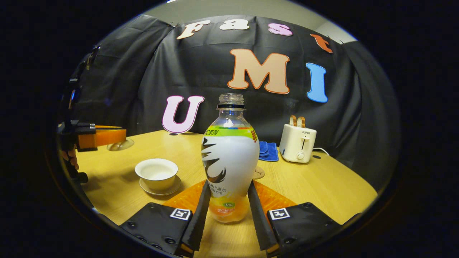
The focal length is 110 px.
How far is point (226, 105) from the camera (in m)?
0.112
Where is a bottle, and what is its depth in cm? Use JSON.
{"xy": [230, 147], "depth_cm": 9.8}
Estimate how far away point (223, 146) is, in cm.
9.8
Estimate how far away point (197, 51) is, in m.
0.617
